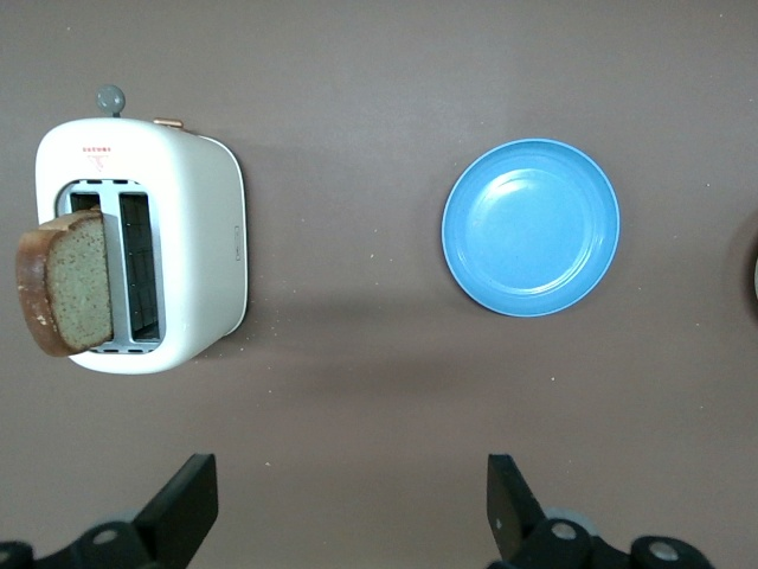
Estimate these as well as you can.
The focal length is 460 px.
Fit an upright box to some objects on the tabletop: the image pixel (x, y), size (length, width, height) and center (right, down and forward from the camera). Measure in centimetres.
1. blue plate: [530, 228], [19.5, 19.4, 1.8], [17.2, -6.2, 52.8] cm

